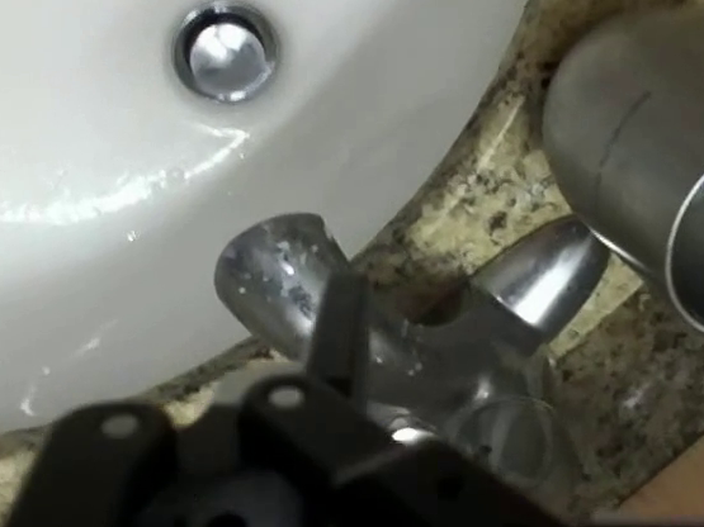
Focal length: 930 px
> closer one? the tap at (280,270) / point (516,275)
The tap at (280,270)
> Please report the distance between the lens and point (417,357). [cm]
Around 31.3cm
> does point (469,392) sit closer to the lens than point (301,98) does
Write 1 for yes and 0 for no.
1
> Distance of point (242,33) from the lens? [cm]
Around 46.0cm
